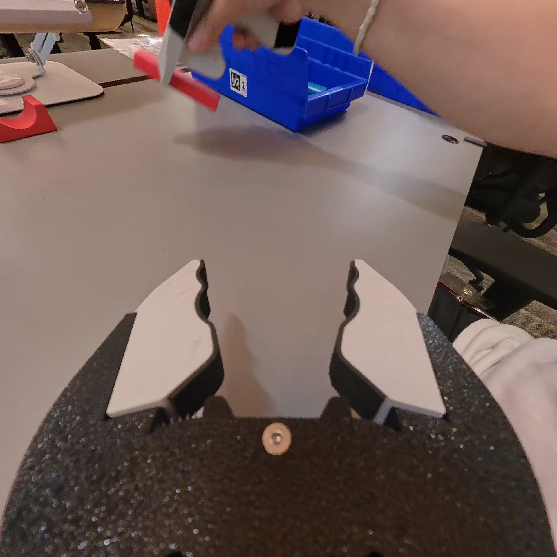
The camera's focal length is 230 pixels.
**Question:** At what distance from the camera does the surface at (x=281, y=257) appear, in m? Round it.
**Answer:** Approx. 0.23 metres

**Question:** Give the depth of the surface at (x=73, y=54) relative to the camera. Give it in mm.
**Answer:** Approx. 456 millimetres

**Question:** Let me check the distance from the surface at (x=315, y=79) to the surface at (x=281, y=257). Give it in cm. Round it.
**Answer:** Approx. 50 centimetres

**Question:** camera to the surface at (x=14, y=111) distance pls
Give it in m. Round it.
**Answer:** Approx. 0.31 metres

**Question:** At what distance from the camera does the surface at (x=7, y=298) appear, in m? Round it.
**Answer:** Approx. 0.17 metres

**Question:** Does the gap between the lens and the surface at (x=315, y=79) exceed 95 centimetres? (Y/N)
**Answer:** N

